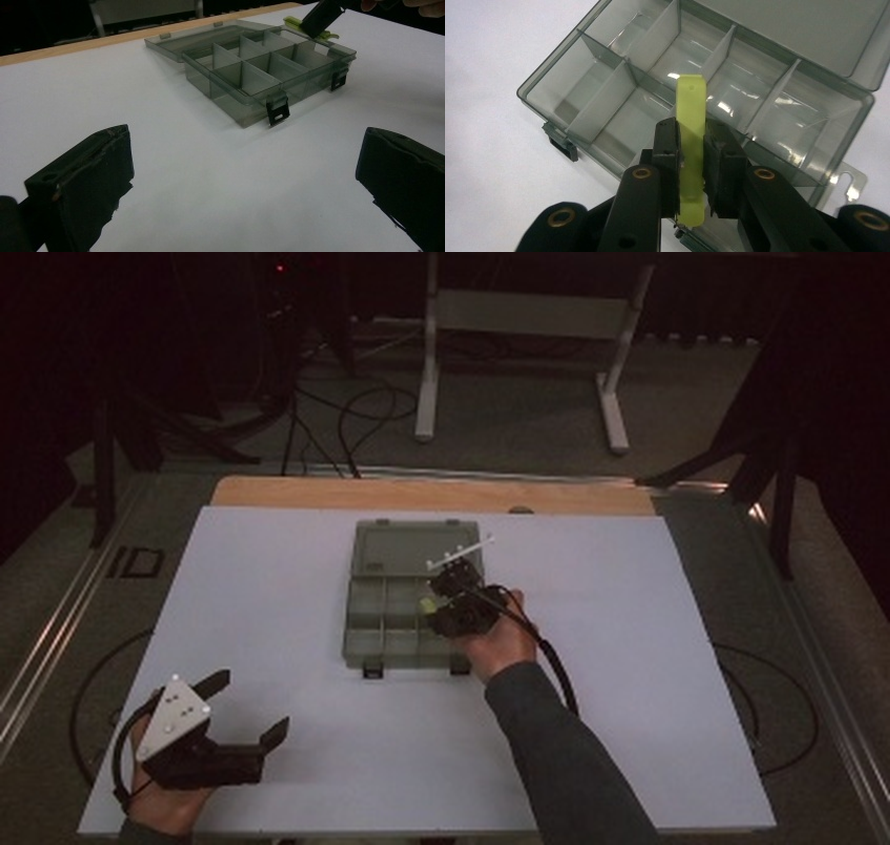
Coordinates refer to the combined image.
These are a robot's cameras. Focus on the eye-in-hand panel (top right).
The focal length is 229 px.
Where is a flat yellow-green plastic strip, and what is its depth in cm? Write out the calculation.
Position in the image: (691, 105)
Edges: (690, 74), (690, 227)
Size in the image = 227 - 74 = 153 px
Actual size: about 6.4 cm
Distance from the camera = focal length * actual size / size in the image = 229 * 6.4 / 153 = 9.6 cm
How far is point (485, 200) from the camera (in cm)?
18.1
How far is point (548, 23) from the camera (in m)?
0.220
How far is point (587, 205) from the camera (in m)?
0.172
